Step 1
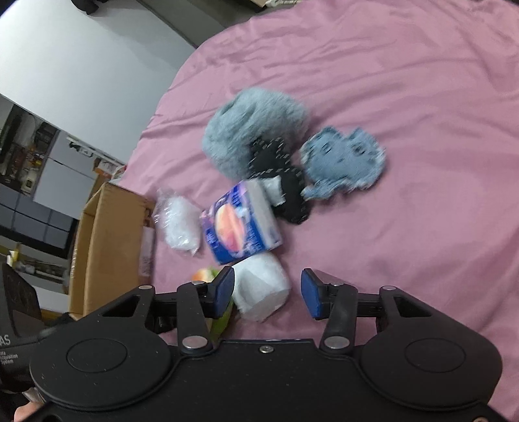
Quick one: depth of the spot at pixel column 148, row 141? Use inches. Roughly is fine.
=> roughly 19 inches
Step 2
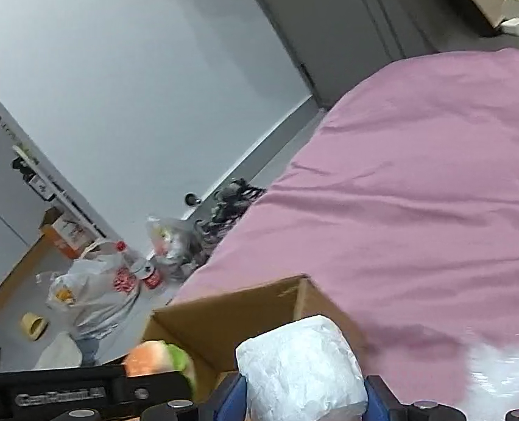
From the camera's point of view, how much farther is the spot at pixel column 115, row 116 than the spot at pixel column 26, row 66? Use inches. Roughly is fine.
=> roughly 7 inches
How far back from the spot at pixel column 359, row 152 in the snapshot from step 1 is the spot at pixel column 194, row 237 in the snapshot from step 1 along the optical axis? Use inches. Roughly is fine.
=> roughly 3 inches
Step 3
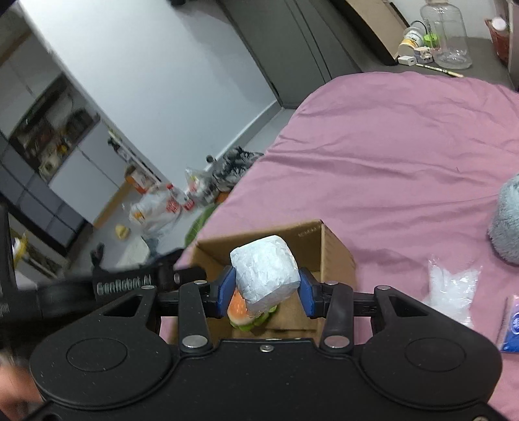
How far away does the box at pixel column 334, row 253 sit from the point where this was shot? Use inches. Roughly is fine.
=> roughly 8 inches
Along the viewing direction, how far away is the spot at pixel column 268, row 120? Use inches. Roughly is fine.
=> roughly 62 inches
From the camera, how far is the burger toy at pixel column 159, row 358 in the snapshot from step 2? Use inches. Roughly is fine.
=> roughly 8 inches
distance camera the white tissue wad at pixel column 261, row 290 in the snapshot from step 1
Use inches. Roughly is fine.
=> roughly 6 inches
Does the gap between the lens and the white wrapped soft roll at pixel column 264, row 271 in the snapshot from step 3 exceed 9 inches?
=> no
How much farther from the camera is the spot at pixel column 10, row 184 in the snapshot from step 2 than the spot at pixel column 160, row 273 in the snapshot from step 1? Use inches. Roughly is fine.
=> 77 inches
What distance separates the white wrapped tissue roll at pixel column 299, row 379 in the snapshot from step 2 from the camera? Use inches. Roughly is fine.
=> roughly 5 inches
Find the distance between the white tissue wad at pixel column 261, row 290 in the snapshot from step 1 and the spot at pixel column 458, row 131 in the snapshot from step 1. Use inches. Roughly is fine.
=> roughly 8 inches
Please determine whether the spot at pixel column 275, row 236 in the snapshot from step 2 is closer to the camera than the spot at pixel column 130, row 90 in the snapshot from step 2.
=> yes
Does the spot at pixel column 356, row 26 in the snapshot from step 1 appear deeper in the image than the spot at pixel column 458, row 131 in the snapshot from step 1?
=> yes
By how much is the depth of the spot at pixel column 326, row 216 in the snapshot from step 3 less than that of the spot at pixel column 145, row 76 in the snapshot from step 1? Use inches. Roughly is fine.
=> 35 inches
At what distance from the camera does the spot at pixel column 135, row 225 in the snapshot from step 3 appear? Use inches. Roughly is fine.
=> roughly 49 inches
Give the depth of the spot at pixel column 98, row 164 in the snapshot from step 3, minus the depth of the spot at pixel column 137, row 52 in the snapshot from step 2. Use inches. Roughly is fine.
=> 21 inches
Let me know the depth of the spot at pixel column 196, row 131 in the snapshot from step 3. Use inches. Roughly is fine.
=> roughly 51 inches
